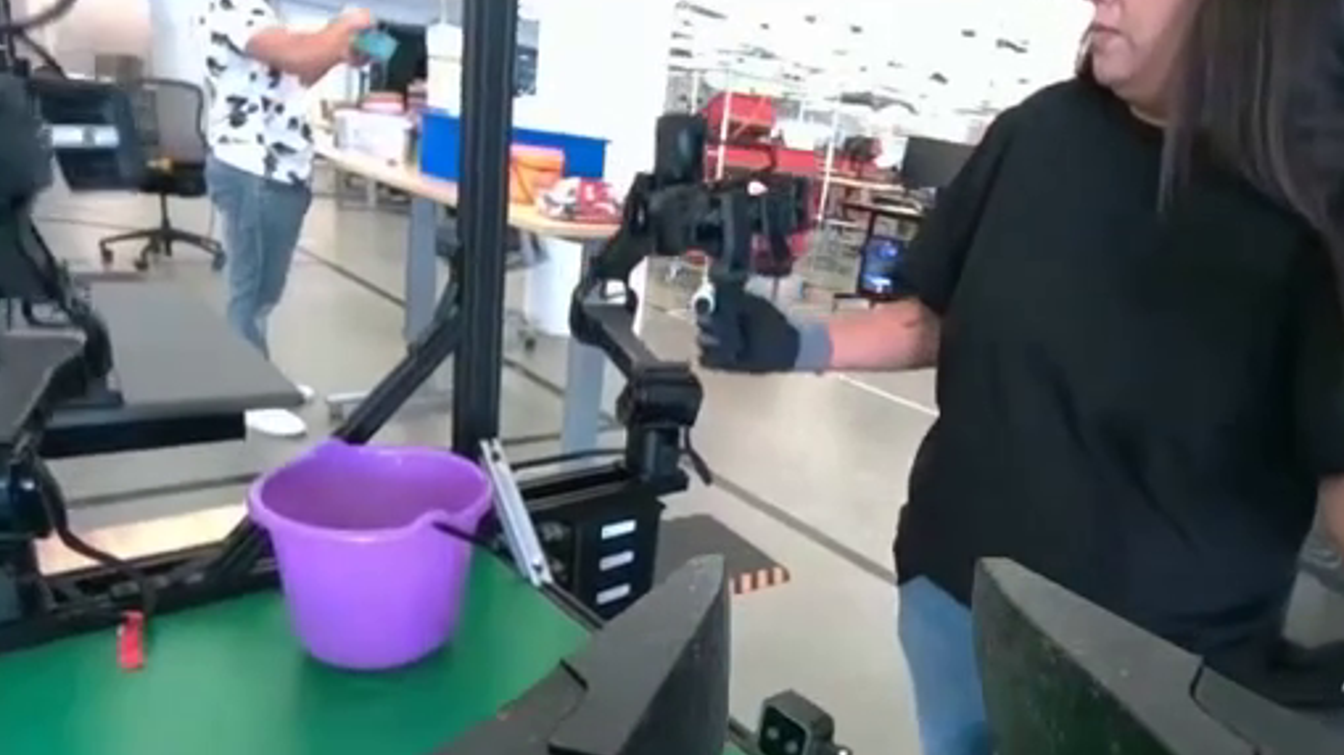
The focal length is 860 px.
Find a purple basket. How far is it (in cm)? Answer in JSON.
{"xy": [370, 547], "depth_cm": 56.9}
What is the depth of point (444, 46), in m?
3.076
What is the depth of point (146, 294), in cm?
129.6
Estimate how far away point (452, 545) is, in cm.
61.5
